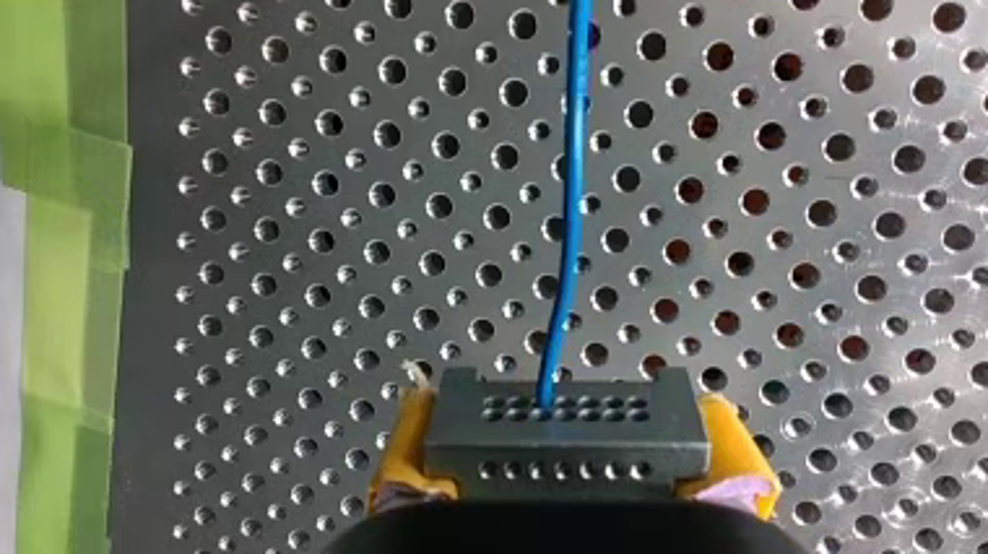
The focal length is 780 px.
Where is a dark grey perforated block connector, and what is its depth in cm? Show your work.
Location: (617, 443)
Opposite edges: (427, 434), (705, 434)
Span in the image = 705 - 427 = 278 px
Physical span ≈ 4.0 cm
Distance from the camera = focal length * physical span / span in the image = 780 * 4.0 / 278 = 11.2 cm
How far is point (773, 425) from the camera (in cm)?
26.2
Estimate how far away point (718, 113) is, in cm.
23.8
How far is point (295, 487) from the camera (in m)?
0.301
